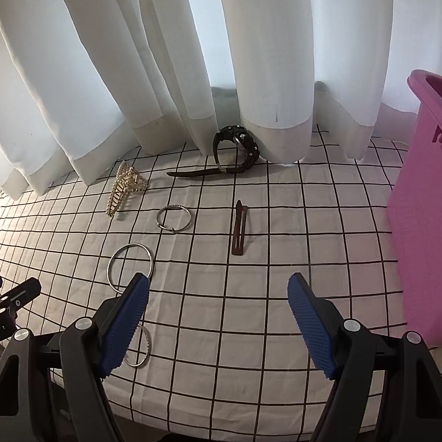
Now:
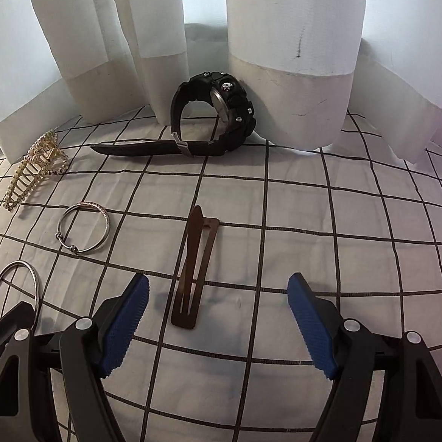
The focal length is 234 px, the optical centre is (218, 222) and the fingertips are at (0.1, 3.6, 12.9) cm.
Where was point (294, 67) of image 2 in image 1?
[275, 126]
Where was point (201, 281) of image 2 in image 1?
[243, 234]
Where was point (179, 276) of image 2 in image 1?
[232, 233]
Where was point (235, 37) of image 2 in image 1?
[243, 109]
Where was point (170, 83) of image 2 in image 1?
[209, 133]
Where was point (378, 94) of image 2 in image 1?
[334, 118]
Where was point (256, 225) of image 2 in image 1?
[265, 206]
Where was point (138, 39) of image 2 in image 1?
[186, 107]
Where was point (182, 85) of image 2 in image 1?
[216, 134]
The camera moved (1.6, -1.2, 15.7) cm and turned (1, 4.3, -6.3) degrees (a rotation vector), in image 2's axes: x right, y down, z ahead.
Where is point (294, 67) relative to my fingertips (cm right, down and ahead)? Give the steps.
Same point in image 1: (275, 126)
Lens distortion: too large to triangulate
Depth ≈ 11.5 cm
Right of the camera ≈ 4.7 cm
Down from the camera ≈ -9.6 cm
From the fingertips = (right, down, depth) - fingertips = (4.7, -9.6, 11.5) - (0.1, 3.6, 12.9) = (4.6, -13.2, -1.4) cm
Would the fingertips close on that exact spot? no
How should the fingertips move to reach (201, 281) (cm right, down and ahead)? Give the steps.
Same point in image 1: (243, 234)
Lens distortion: too large to triangulate
Depth ≈ 12.6 cm
Right of the camera = (x - centre x) · depth / focal length = (201 - 218) · 12.6 / 234 = -0.9 cm
Down from the camera = (y - centre y) · depth / focal length = (281 - 222) · 12.6 / 234 = 3.2 cm
From the fingertips = (right, down, depth) - fingertips = (-0.9, 3.2, 12.6) - (0.1, 3.6, 12.9) = (-1.0, -0.4, -0.3) cm
Would the fingertips close on that exact spot? yes
